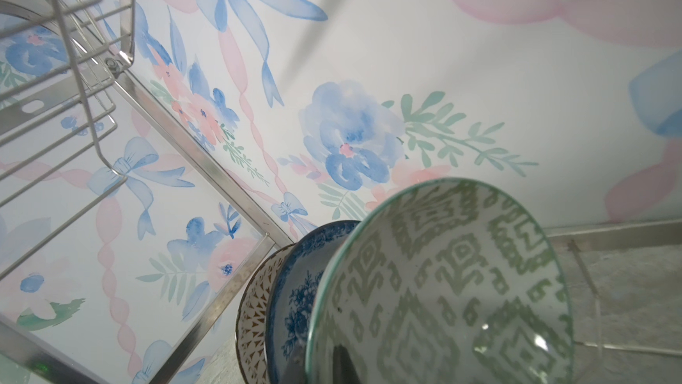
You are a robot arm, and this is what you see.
Question: Under 1.9 inches from my fingertips to the blue floral bowl at pixel (298,301)?
Answer: no

